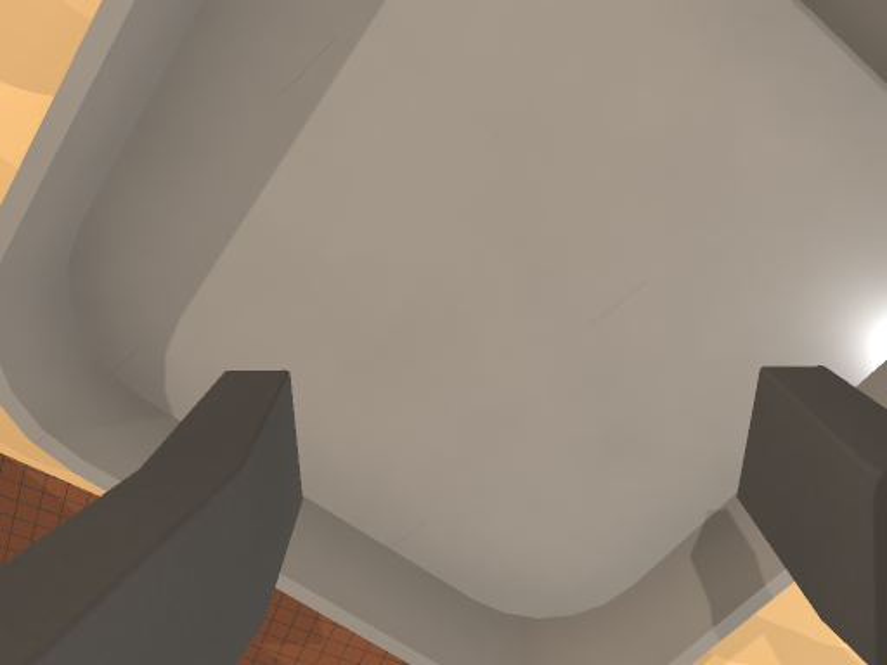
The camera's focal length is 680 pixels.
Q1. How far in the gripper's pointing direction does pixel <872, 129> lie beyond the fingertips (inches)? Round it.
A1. about 6 inches

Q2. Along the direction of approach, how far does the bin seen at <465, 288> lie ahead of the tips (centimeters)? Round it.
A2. about 17 centimeters

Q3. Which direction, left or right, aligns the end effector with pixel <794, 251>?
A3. right

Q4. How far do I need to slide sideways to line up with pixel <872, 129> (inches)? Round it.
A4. right by 6 inches

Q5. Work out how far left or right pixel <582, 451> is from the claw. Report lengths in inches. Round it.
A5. right by 2 inches

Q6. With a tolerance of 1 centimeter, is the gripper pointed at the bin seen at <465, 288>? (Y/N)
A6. N

